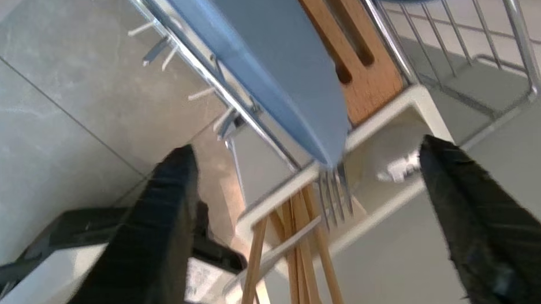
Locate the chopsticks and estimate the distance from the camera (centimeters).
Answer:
(305, 284), 28.0 centimeters

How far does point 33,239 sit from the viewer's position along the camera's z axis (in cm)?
83.8

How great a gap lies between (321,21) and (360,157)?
0.352ft

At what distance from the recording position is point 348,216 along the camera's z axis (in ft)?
0.977

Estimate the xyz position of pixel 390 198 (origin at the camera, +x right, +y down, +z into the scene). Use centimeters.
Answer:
(9.5, 3.7, 29.6)

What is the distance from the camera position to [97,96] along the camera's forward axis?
706 millimetres

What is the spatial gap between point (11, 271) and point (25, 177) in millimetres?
199

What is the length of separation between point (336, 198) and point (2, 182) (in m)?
0.749

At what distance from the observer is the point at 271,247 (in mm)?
290

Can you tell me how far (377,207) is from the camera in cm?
29.5

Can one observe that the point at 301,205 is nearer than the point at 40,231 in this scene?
Yes

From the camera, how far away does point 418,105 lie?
0.259m

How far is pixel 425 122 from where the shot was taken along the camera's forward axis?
26.6cm

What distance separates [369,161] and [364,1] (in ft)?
0.370

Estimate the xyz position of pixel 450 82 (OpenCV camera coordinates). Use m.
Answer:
(0.188, -0.073, 0.392)

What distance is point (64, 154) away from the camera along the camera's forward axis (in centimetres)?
74.5

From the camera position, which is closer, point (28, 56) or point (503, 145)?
point (503, 145)
